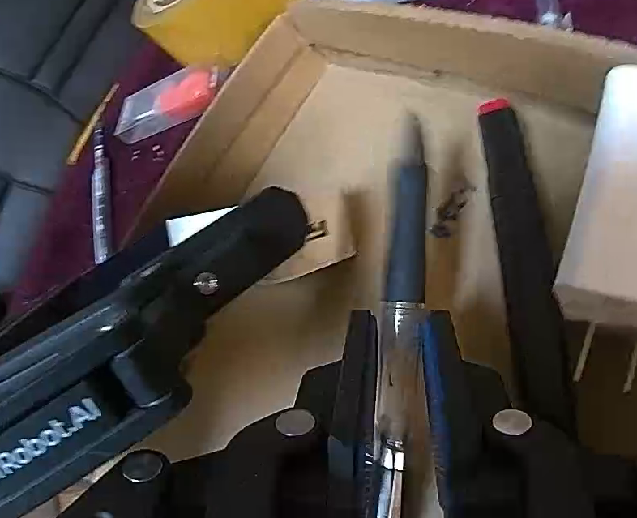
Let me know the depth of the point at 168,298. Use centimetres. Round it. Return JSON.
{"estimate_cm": 10}
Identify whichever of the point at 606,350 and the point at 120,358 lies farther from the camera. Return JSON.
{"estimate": "point at 606,350"}
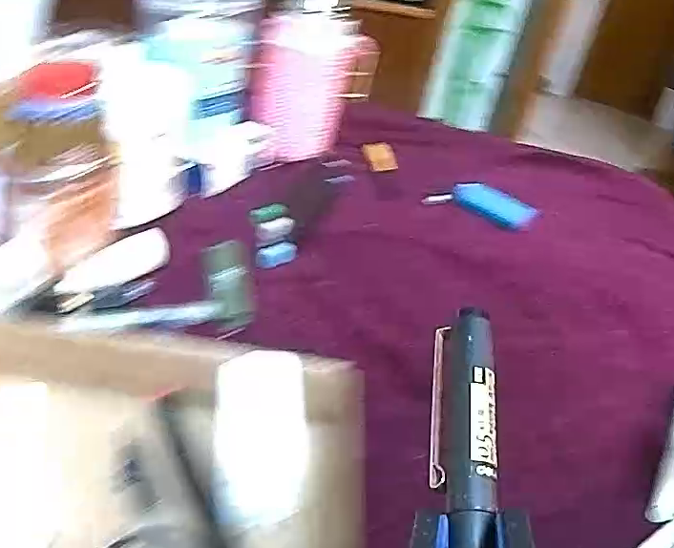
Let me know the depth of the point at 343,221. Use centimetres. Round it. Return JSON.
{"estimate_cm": 49}
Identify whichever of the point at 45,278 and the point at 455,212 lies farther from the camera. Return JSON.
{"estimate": "point at 455,212"}
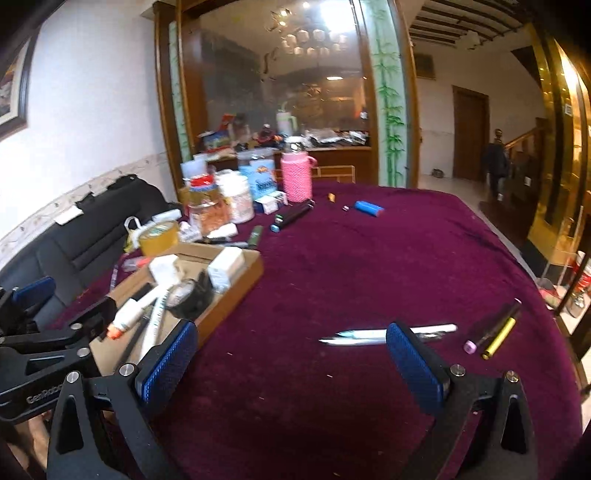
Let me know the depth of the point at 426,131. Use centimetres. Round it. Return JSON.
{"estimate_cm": 338}
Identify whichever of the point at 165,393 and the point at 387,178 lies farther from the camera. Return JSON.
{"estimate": "point at 387,178"}
